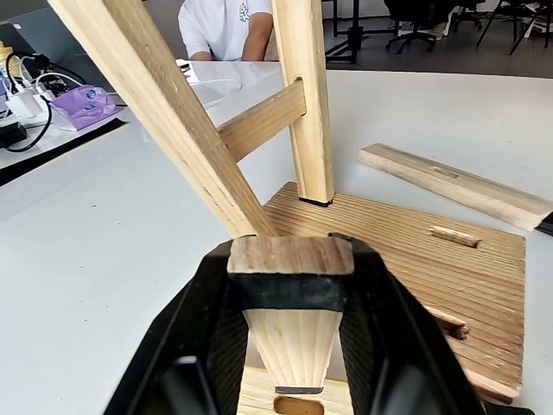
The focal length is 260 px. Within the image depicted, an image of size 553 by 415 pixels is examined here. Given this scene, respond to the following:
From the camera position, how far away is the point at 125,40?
10.5cm

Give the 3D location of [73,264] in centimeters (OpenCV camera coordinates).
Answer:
(-23.7, 4.4, 29.2)

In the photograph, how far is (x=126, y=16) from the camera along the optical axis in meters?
0.104

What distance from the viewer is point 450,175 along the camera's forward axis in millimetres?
294

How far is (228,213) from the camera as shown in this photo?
0.587 feet

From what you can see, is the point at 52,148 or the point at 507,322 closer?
the point at 507,322

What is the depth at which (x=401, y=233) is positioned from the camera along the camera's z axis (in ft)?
0.784

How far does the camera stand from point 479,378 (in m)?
0.155

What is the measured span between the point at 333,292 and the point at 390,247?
0.587 ft

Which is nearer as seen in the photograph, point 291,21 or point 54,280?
point 291,21

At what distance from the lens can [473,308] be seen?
18.3 cm

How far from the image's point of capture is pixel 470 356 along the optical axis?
0.528ft

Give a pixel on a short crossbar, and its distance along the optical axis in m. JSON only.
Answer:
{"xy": [292, 294], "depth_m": 0.069}

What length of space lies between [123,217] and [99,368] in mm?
197

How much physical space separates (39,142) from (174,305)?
767 millimetres

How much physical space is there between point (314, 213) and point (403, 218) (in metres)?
0.085

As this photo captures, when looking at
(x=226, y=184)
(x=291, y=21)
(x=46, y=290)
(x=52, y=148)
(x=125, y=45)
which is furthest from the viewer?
(x=52, y=148)

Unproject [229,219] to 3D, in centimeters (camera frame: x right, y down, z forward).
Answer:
(-4.0, -0.4, 18.3)
